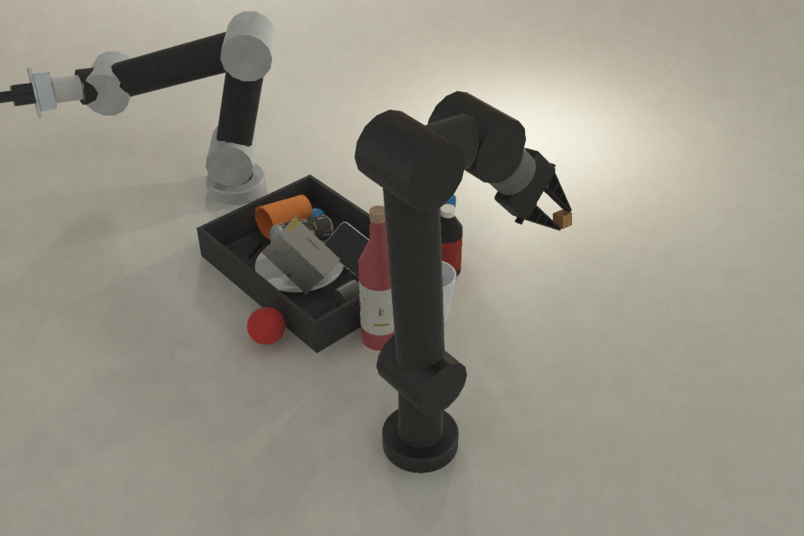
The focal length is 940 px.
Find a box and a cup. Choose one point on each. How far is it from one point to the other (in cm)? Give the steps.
Box: pixel (301, 255), depth ≈ 181.6 cm
Cup: pixel (281, 213), depth ≈ 197.6 cm
Difference in the image plane ≈ 10.9 cm
Depth difference = 197.6 - 181.6 = 16.0 cm
Distance = sqrt(difference in the image plane^2 + depth difference^2) = sqrt(10.9^2 + 16.0^2) = 19.4 cm
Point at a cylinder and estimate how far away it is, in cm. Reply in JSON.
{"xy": [347, 291], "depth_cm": 186.1}
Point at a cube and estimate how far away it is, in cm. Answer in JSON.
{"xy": [563, 219], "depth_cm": 152.4}
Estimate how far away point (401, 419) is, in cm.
153.4
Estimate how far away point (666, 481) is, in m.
1.541
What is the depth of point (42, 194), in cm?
218.4
